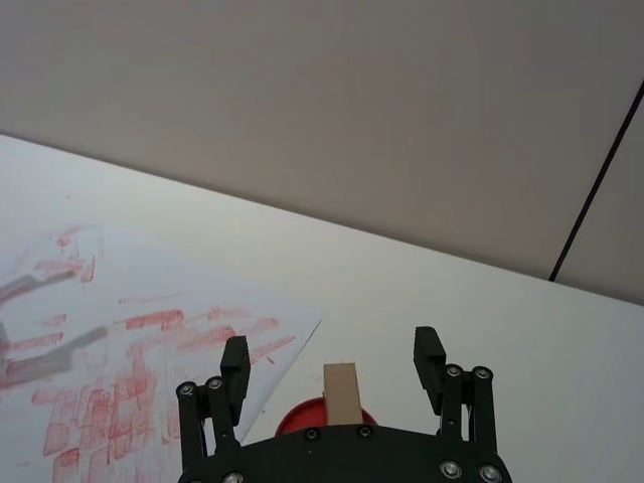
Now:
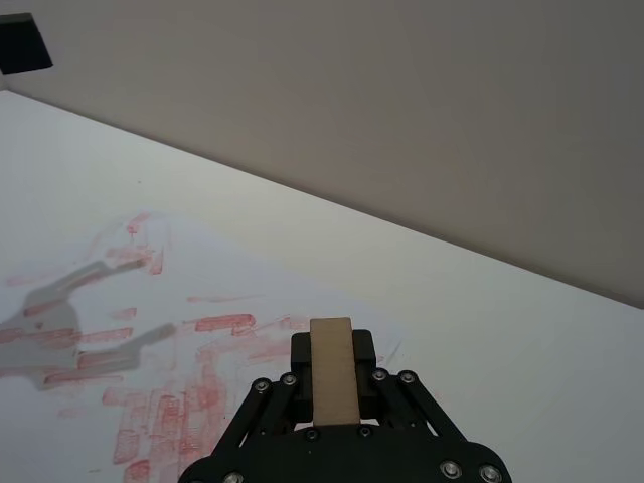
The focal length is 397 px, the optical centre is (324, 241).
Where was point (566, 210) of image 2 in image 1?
[464, 195]
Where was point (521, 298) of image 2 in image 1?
[430, 275]
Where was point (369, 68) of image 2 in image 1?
[282, 78]
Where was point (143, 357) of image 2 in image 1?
[74, 359]
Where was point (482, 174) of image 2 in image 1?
[391, 168]
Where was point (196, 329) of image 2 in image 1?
[127, 328]
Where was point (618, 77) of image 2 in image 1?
[488, 77]
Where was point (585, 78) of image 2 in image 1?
[462, 79]
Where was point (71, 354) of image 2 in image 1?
[1, 362]
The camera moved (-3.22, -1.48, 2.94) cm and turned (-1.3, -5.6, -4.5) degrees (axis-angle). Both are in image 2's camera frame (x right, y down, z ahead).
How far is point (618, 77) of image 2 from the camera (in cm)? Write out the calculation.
Match in image 1: (488, 77)
Lens distortion: small
Corrected for the turn = (488, 77) rotated by (1.3, 5.6, 4.5) degrees = (551, 74)
Parallax in x = 551 − 618 = -67 px
Pixels from centre = 551 − 324 = 227 px
Depth = (focal length × move right − pixels from centre × move ahead) / parallax = (397 × (-3.22) − 227 × 2.94) / (-67) = (-1278.34 − 667.38) / (-67) = -1945.72 / (-67) = 29.0 cm
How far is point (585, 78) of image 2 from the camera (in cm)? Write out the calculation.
Match in image 1: (462, 79)
Lens distortion: small
Corrected for the turn = (462, 79) rotated by (1.3, 5.6, 4.5) degrees = (522, 75)
Parallax in x = 522 − 585 = -63 px
Pixels from centre = 522 − 324 = 198 px
Depth = (focal length × move right − pixels from centre × move ahead) / parallax = (397 × (-3.22) − 198 × 2.94) / (-63) = (-1278.34 − 582.12) / (-63) = -1860.46 / (-63) = 29.5 cm
